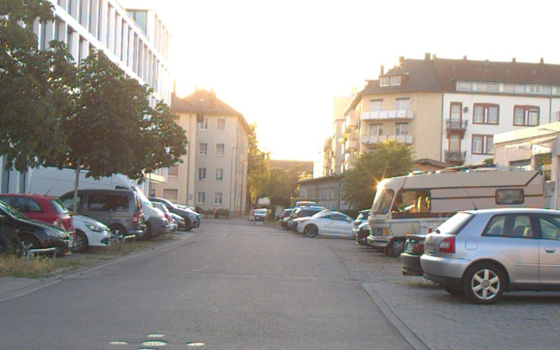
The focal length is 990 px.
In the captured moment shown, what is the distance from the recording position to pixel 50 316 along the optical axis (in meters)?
12.8

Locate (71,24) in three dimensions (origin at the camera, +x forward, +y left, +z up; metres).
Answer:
(52.87, 11.21, 7.68)

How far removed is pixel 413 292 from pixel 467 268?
125cm

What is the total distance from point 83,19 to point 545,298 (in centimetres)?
4534

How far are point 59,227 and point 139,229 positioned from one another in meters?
10.2

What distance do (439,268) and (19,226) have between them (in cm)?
959

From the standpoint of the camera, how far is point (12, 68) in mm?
20825

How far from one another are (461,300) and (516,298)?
3.50ft

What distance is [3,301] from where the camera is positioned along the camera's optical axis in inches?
573

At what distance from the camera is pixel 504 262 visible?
15.6 metres

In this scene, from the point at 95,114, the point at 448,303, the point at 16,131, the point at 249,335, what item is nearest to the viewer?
the point at 249,335

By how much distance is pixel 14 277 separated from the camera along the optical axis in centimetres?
1816

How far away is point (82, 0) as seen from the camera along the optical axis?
57044mm

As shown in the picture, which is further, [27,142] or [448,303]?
[27,142]

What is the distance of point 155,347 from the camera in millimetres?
10183

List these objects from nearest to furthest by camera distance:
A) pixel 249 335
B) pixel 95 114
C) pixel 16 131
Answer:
pixel 249 335 < pixel 16 131 < pixel 95 114

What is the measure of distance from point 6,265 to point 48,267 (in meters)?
0.82

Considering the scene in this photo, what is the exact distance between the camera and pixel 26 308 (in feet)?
45.0

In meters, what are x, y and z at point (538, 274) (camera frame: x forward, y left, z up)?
(15.35, -3.98, -1.46)

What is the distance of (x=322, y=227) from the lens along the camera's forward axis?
2040 inches

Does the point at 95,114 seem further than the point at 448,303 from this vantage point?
Yes

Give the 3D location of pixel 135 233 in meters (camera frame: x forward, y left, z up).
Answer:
(32.61, 4.80, -1.85)
